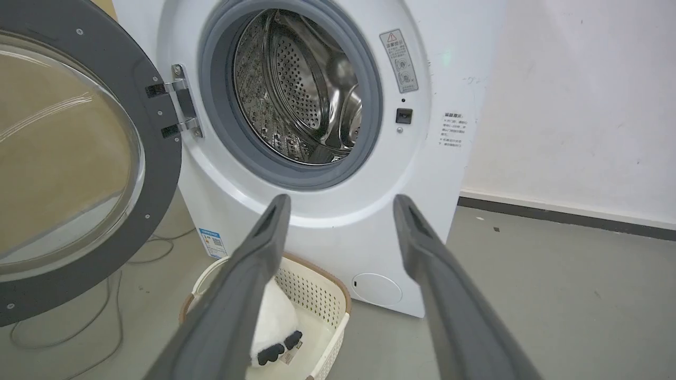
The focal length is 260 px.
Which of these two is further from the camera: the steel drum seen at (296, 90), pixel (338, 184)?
the steel drum seen at (296, 90)
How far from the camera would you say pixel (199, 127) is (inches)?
20.7 inches
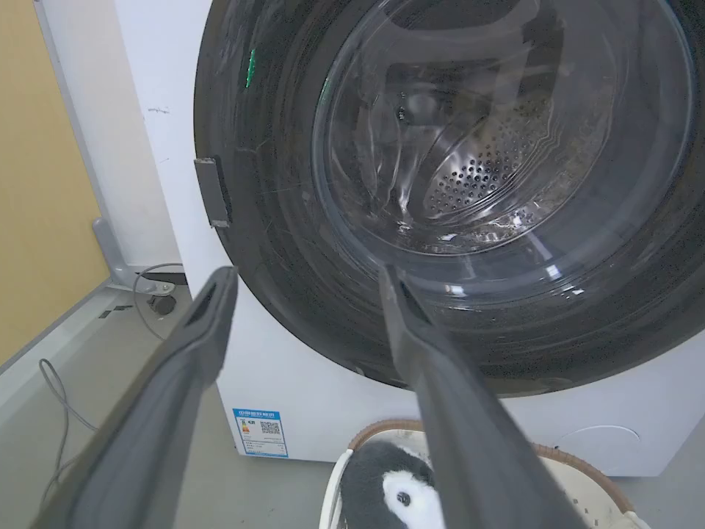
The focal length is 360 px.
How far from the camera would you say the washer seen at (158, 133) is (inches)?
12.2 inches
